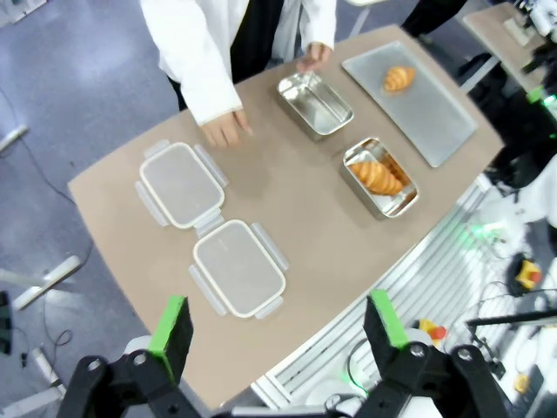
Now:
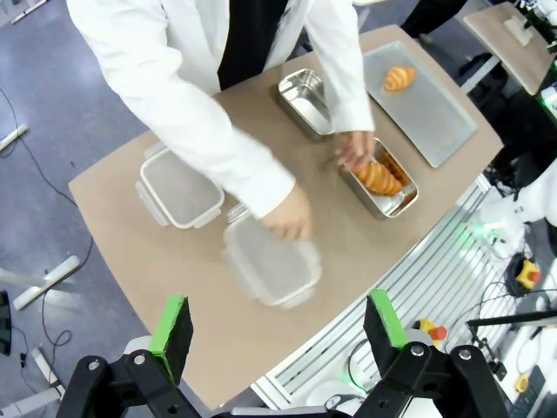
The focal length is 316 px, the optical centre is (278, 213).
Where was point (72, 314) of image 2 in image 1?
[72, 314]
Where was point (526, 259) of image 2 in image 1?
[526, 259]
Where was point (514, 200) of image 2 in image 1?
[515, 200]
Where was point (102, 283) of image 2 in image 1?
[102, 283]
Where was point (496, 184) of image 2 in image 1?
[496, 184]
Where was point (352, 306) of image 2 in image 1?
[351, 306]
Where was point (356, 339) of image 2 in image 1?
[356, 338]
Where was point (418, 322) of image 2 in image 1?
[417, 322]
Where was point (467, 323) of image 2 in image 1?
[466, 322]
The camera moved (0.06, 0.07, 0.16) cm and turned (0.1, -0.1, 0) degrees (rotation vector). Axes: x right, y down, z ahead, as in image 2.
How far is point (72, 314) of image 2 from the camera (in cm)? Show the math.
In image 1: (72, 314)
Lens distortion: too large to triangulate
Depth by eye ≈ 130.6 cm
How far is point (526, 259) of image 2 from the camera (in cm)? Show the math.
In image 1: (526, 259)
Lens distortion: too large to triangulate
Depth by eye ≈ 88.4 cm
